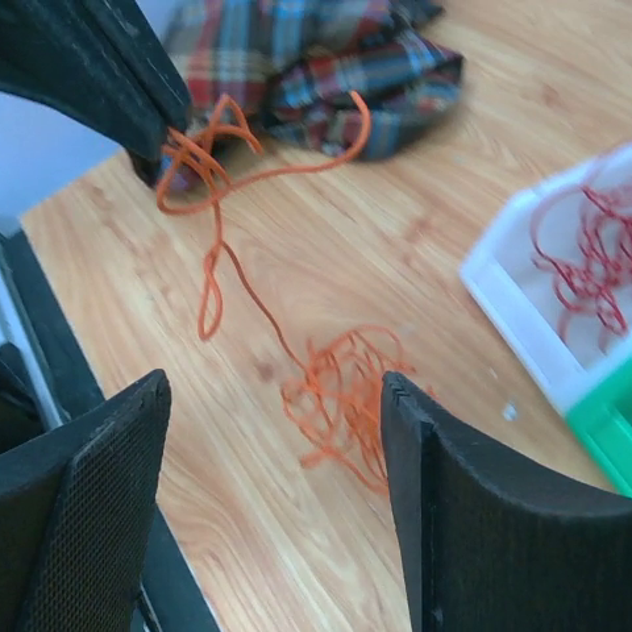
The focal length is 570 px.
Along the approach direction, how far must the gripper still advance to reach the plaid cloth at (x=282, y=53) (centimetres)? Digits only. 40.0
